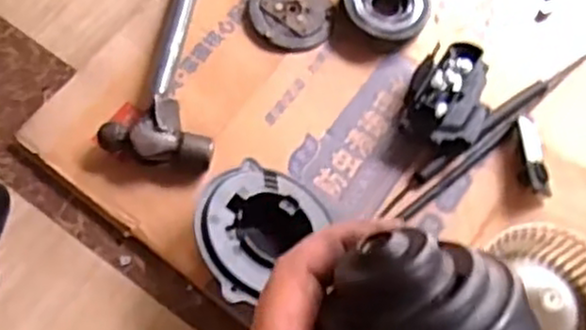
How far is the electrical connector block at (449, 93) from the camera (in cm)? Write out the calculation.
Edge pixels: (437, 44), (437, 144)
True size: about 11.2 cm
Size in pixels = 144 - 44 = 100 px
Focal length: about 730 px
Distance from the camera = focal length * true size / size in pixels = 730 * 11.2 / 100 = 81.8 cm
